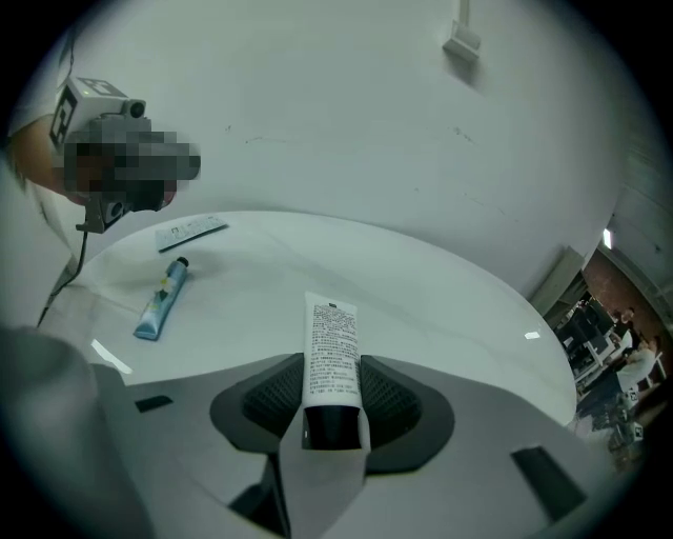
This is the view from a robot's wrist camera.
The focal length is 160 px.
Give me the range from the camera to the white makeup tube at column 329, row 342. 4.6 inches
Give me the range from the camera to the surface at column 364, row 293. 8.6 inches
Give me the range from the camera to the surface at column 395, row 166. 13.2 inches
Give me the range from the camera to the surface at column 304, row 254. 10.5 inches
